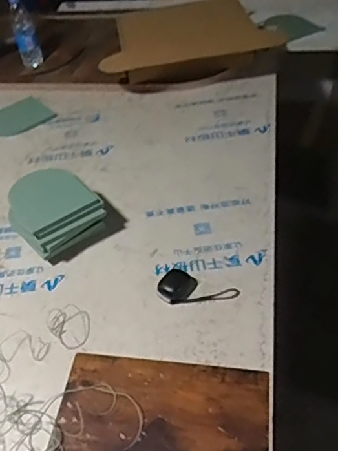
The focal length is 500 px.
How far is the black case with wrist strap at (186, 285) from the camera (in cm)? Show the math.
Opposite edges: (166, 273), (236, 297)
Physical size ≈ 14.0 cm
Size in pixels = √((236 − 166)² + (297 − 273)²) = 74 px
Distance from the camera = focal length × physical size ÷ size in pixels = 500 × 14.0 ÷ 74 = 94.6 cm
